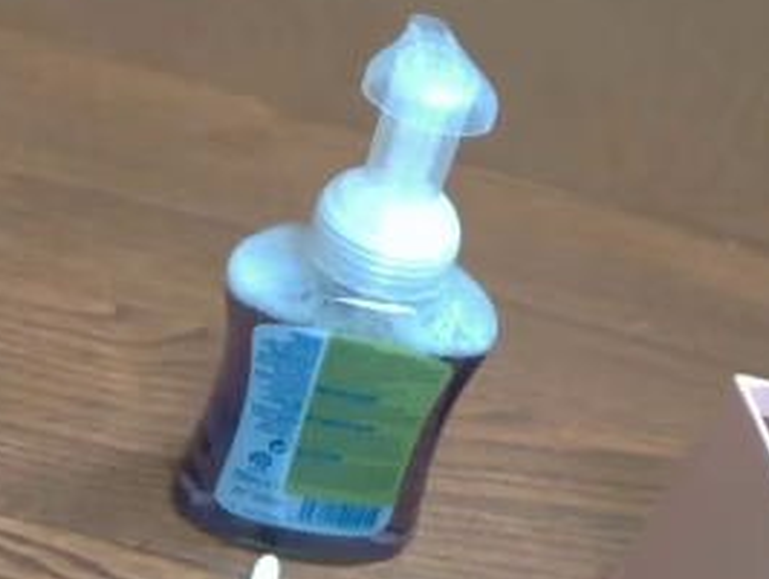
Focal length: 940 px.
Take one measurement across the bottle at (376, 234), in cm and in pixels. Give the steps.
True size ≈ 17.2 cm
Opposite edges: (300, 555), (429, 17)
Apparent size = √((429 - 300)² + (555 - 17)²) = 553 px
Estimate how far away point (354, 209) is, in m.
0.253
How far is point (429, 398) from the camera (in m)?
0.274
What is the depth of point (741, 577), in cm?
24.5
